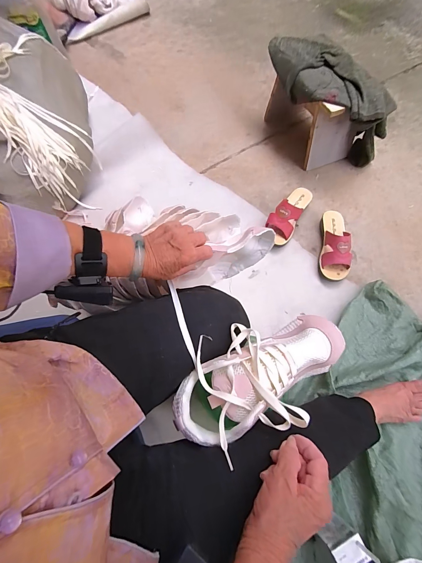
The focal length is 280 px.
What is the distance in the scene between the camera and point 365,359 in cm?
69.1

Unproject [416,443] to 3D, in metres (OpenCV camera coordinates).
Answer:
(0.465, 0.368, 0.627)

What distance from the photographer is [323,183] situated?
3.039ft

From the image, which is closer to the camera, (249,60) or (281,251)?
(281,251)

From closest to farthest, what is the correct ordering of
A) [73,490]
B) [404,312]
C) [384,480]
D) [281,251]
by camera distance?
[73,490], [384,480], [404,312], [281,251]

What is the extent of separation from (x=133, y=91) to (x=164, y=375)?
124.2 centimetres

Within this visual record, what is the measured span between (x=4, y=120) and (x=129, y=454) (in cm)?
87.7

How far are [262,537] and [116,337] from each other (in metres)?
0.247

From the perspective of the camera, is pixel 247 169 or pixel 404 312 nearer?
pixel 404 312

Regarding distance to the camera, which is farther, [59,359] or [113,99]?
[113,99]

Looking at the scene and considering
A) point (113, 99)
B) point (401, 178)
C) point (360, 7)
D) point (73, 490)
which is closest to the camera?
point (73, 490)

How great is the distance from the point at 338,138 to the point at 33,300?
3.226ft

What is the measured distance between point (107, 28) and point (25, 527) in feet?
6.067

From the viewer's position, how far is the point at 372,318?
0.726 m

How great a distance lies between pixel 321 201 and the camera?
0.895 m

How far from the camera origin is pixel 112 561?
0.793ft

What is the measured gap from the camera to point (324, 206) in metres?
0.888

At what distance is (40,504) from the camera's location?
0.564ft

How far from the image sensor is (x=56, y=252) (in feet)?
0.986

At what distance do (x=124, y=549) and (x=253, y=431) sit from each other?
0.586ft

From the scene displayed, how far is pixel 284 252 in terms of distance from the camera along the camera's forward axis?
83.1 centimetres

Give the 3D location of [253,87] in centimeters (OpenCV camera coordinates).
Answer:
(17.8, -80.5, 114.8)

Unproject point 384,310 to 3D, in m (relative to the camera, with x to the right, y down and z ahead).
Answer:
(0.451, 0.076, 0.720)
